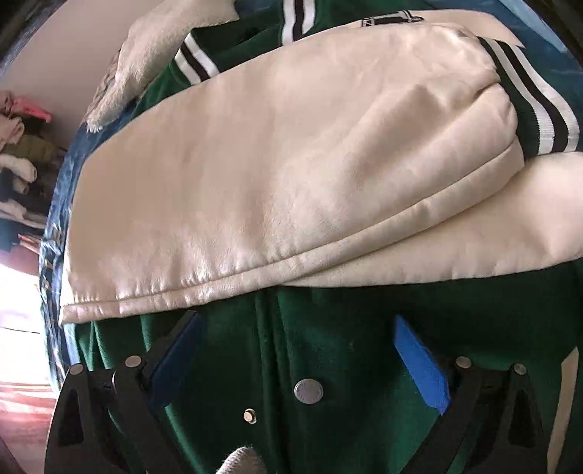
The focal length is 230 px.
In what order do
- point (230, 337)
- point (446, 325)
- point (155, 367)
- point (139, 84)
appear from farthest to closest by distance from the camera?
1. point (139, 84)
2. point (230, 337)
3. point (446, 325)
4. point (155, 367)

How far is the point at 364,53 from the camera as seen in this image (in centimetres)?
12.7

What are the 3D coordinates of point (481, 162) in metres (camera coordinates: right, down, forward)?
(0.086, -0.035, 0.075)

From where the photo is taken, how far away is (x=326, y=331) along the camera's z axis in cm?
10.0

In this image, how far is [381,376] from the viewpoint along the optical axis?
0.287 ft

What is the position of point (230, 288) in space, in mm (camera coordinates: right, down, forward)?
(-31, 26, 113)

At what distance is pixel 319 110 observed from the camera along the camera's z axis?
0.126 m

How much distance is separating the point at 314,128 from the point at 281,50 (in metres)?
0.110

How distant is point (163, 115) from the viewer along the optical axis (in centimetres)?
17.4

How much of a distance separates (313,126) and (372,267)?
0.085 m

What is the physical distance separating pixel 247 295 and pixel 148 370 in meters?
0.065

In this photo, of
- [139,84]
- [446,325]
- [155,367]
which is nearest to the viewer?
[155,367]

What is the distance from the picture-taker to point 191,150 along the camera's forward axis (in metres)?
0.152

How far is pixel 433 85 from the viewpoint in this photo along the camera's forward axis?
0.324ft

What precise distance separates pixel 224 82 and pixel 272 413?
0.793ft

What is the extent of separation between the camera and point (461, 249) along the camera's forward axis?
88 millimetres

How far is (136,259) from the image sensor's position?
0.135m

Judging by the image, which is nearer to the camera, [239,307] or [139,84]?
[239,307]

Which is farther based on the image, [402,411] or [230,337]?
[230,337]

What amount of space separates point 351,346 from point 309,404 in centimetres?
3.6

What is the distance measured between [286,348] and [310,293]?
30 millimetres

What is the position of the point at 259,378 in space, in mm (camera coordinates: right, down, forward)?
(-16, 72, 102)
